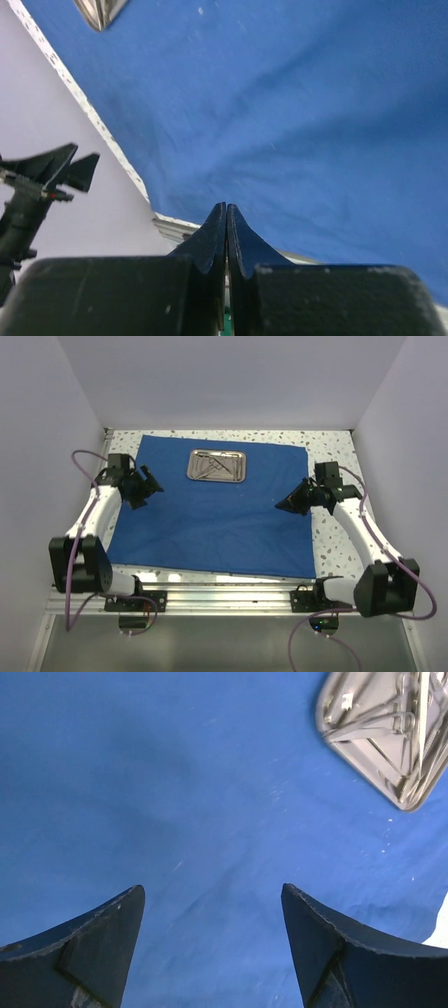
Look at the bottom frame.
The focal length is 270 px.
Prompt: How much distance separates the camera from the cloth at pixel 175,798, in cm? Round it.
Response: 23 cm

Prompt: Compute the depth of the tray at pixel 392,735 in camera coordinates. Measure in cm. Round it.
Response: 31 cm

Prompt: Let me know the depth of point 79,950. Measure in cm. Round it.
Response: 8 cm

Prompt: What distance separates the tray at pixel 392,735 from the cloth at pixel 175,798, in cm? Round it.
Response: 26 cm

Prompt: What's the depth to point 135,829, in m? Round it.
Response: 0.23 m

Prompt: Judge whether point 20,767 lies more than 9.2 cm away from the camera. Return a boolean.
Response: true

